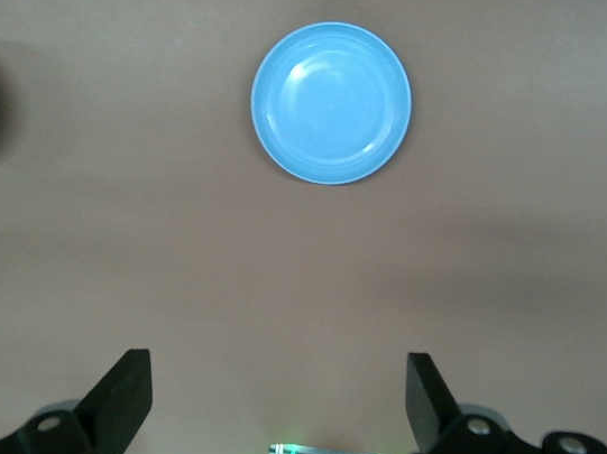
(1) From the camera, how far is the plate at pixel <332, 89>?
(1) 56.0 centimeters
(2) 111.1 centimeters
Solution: 1
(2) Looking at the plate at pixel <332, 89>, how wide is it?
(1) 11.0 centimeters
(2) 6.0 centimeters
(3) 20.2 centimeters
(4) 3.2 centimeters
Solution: 3
